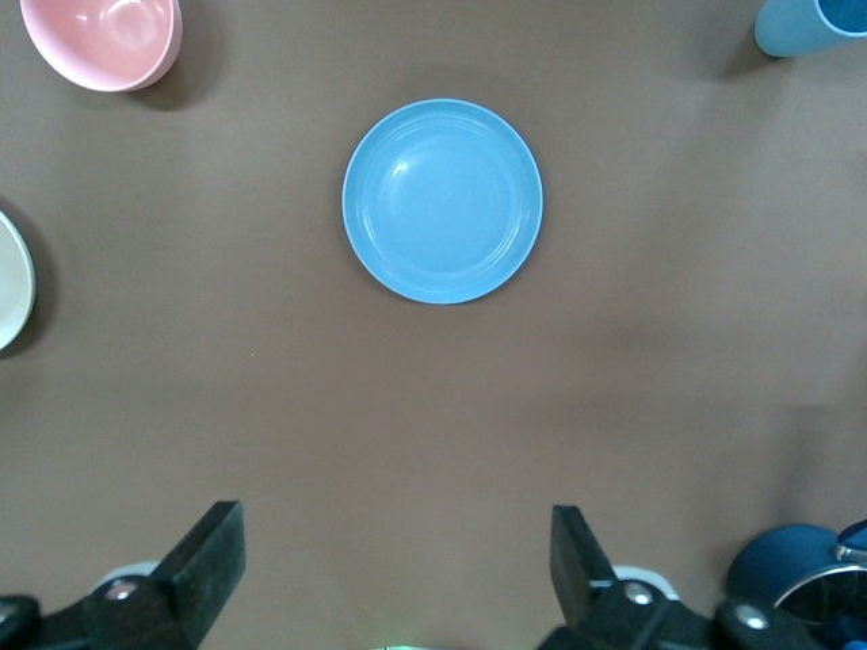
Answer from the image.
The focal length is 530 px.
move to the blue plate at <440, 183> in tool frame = right by 0.019 m; up by 0.162 m; forward by 0.391 m
